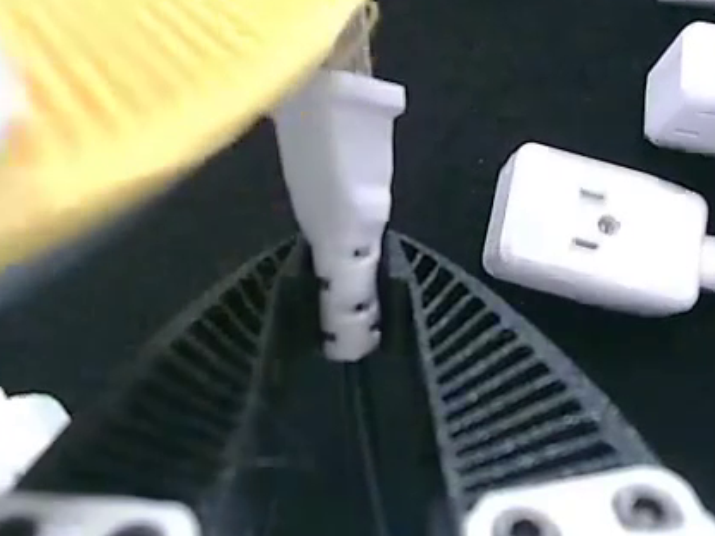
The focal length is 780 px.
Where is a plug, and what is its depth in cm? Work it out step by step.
Position in the image: (588, 231)
Edge pixels: (592, 303), (628, 169)
Span in the image = √((628 − 592)² + (303 − 169)²) = 139 px
Physical span ≈ 3.3 cm
Depth = focal length × physical span / span in the image = 780 × 3.3 / 139 = 18.5 cm
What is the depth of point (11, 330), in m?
0.184
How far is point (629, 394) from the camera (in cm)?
18.6
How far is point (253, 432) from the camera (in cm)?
9.0
